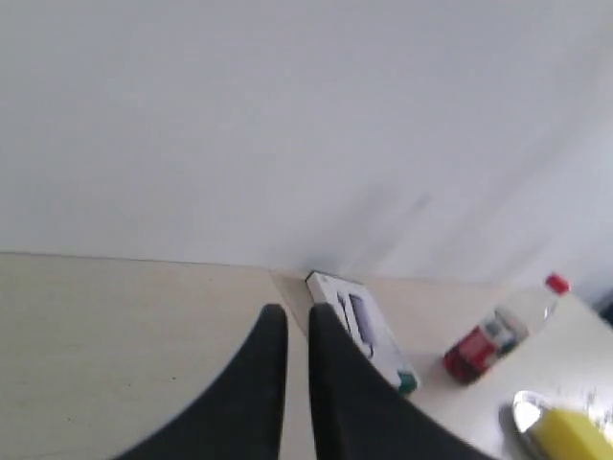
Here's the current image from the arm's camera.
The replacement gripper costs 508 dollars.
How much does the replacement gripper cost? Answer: The replacement gripper costs 508 dollars.
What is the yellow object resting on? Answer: The yellow object is resting on a silvery, plate-like dish.
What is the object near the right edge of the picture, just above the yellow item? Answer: It is a clear plastic bottle with a red cap, lying on its side.
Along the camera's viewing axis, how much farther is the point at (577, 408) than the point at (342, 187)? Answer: 20.1 cm
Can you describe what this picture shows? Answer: A blurry wrist-camera view shows dark gripper fingers over a pale tabletop, with a white box-like object, a clear bottle with a red cap and a yellow item on a silvery dish, against a plain light wall.
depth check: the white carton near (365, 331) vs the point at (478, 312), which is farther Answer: The point at (478, 312)
